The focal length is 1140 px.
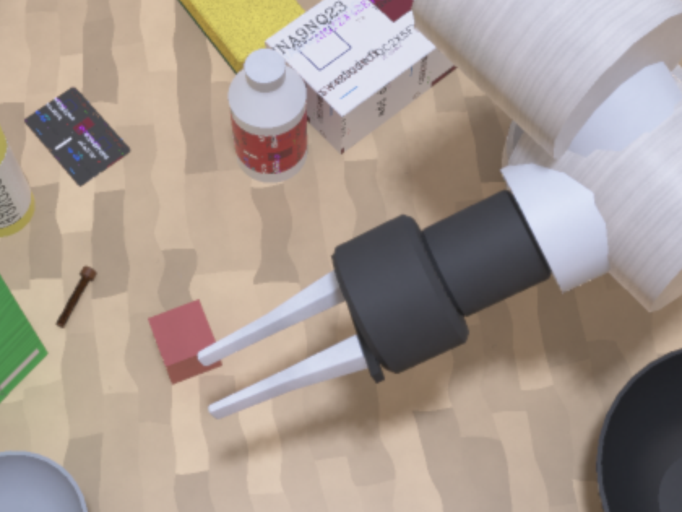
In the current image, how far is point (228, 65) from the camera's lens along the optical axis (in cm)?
97.6

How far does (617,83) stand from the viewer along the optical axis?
607 mm

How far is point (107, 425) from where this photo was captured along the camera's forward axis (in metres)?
0.839

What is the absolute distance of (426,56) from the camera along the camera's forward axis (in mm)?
913

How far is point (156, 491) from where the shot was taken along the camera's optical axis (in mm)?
818

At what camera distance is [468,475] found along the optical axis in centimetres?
82.9

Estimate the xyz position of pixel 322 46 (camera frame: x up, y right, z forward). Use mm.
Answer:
(168, -15, 914)

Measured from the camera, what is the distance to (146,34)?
99.0cm

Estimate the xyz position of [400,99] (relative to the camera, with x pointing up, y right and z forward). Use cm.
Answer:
(12.8, 4.8, 94.1)

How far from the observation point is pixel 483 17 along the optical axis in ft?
1.994

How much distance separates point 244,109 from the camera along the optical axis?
848mm
